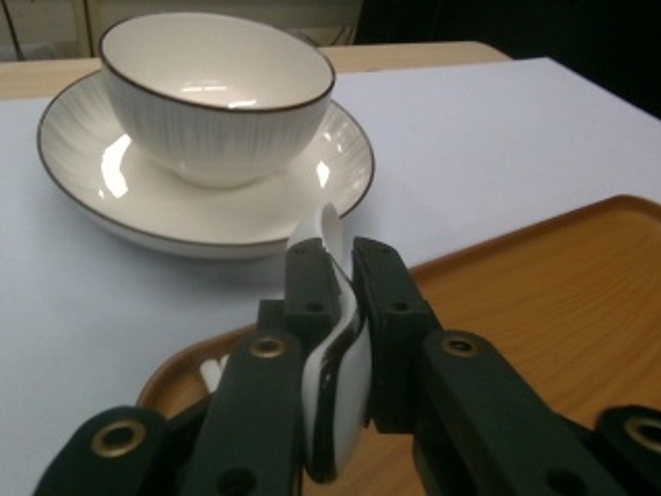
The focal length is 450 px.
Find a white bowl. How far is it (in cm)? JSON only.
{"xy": [219, 85], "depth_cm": 27.0}
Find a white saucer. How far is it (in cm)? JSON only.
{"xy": [184, 220], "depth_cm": 23.7}
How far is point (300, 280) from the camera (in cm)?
8.6
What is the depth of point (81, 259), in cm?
20.9
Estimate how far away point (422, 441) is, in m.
0.077
